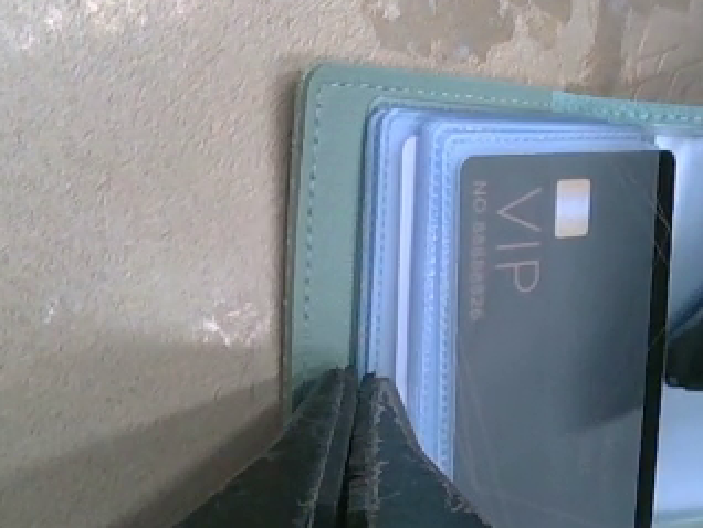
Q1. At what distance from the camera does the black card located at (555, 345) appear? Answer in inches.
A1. It's about 6.5 in away.

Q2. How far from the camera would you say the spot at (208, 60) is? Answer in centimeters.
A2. Roughly 13.5 cm.

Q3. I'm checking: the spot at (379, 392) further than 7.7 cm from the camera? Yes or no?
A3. yes

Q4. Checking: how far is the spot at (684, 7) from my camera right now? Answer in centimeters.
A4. Roughly 21.0 cm.

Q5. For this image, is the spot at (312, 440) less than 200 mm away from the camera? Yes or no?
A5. yes

